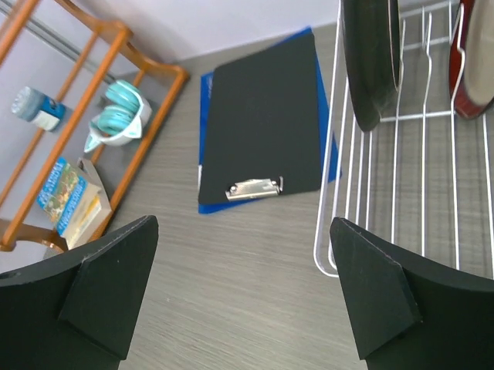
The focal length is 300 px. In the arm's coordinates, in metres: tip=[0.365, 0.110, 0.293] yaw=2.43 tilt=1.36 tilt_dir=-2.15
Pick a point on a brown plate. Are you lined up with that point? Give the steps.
Brown plate: pixel (370, 62)
Going straight down, the gripper lands at: (364, 284)
Offset right in the image: about 0.069 m
Offset up in the image: about 0.165 m
Image right, in the arm's axes = (cos(yaw), sin(yaw)) = (cos(2.43), sin(2.43)) = (-0.757, 0.653)
Image up, in the arm's axes = (-sin(yaw), cos(yaw)) = (-0.653, -0.757)
Move = offset right * image right + offset up * image up = 0.069 * (-0.757, 0.653) + 0.165 * (-0.653, -0.757) = (-0.160, -0.080) m
Goal = tip + move = (0.365, 0.110) + (-0.160, -0.080) = (0.205, 0.030) m
Distance to move = sqrt((-0.160)^2 + (-0.080)^2) = 0.179 m
Lined up (within 0.02 m)? 0.179 >= 0.02, so no
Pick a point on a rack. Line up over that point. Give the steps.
Rack: pixel (401, 170)
Going straight down, the gripper lands at: (364, 284)
Offset right in the image: about 0.069 m
Offset up in the image: about 0.135 m
Image right, in the arm's axes = (cos(yaw), sin(yaw)) = (cos(2.43), sin(2.43)) = (-0.757, 0.653)
Image up, in the arm's axes = (-sin(yaw), cos(yaw)) = (-0.653, -0.757)
Move = offset right * image right + offset up * image up = 0.069 * (-0.757, 0.653) + 0.135 * (-0.653, -0.757) = (-0.140, -0.057) m
Goal = tip + move = (0.365, 0.110) + (-0.140, -0.057) = (0.225, 0.053) m
Distance to move = sqrt((-0.140)^2 + (-0.057)^2) = 0.151 m
Already lined up (within 0.02 m)? 0.151 >= 0.02, so no
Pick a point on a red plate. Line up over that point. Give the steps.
Red plate: pixel (471, 69)
Going straight down, the gripper lands at: (364, 284)
Offset right in the image: about 0.162 m
Offset up in the image: about 0.218 m
Image right, in the arm's axes = (cos(yaw), sin(yaw)) = (cos(2.43), sin(2.43)) = (-0.757, 0.653)
Image up, in the arm's axes = (-sin(yaw), cos(yaw)) = (-0.653, -0.757)
Move = offset right * image right + offset up * image up = 0.162 * (-0.757, 0.653) + 0.218 * (-0.653, -0.757) = (-0.265, -0.059) m
Goal = tip + move = (0.365, 0.110) + (-0.265, -0.059) = (0.100, 0.051) m
Distance to move = sqrt((-0.265)^2 + (-0.059)^2) = 0.271 m
Already lined up (within 0.02 m)? 0.271 >= 0.02, so no
